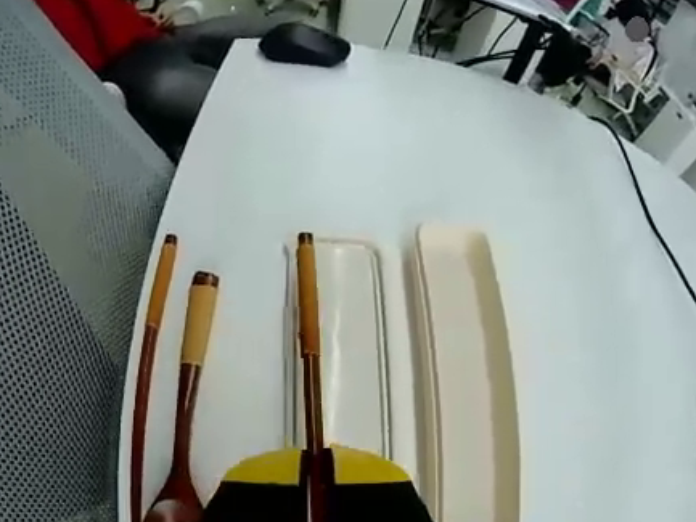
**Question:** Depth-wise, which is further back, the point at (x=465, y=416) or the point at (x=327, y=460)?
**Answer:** The point at (x=465, y=416).

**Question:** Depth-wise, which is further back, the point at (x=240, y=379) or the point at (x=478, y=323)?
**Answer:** The point at (x=478, y=323).

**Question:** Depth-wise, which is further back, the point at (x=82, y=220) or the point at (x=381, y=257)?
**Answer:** The point at (x=381, y=257).

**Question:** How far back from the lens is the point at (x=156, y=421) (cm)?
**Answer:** 14 cm.

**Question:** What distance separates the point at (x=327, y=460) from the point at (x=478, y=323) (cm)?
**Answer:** 14 cm.

